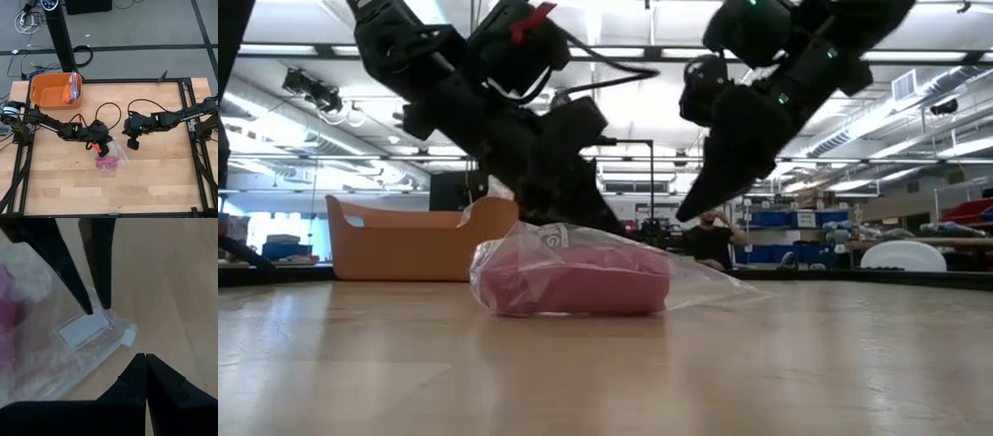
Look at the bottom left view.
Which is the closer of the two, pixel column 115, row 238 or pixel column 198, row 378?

pixel column 198, row 378

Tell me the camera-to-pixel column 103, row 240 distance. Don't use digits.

five inches

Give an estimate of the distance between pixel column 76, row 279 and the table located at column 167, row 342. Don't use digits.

four inches

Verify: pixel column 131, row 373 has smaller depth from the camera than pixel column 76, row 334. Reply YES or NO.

YES

